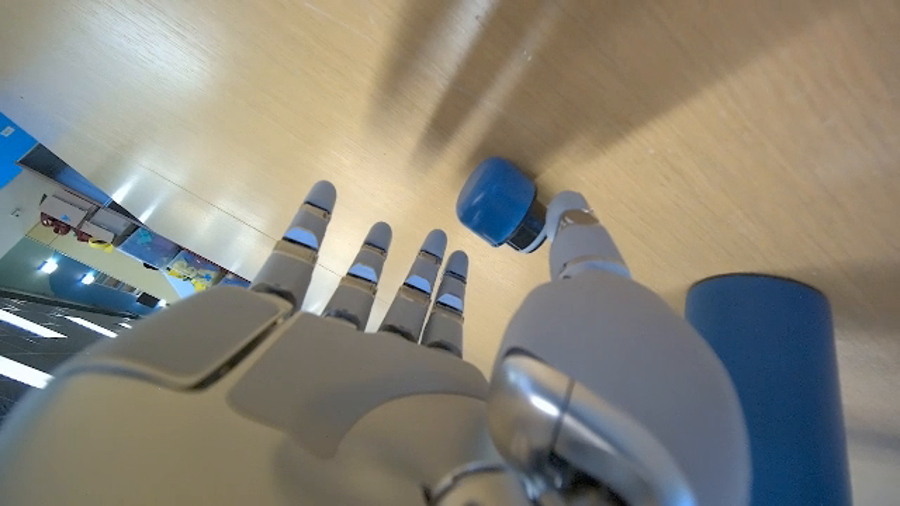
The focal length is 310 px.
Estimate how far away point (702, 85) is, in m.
0.127
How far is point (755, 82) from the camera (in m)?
0.119
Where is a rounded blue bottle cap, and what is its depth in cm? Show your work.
Location: (498, 191)
Edges: (469, 180), (522, 219)
Size in the image = sqrt((522 - 469)**2 + (219 - 180)**2) = 66 px
True size ~ 3.9 cm
Distance = focal length * true size / size in the image = 310 * 3.9 / 66 = 18.3 cm
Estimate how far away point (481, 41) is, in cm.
14.7
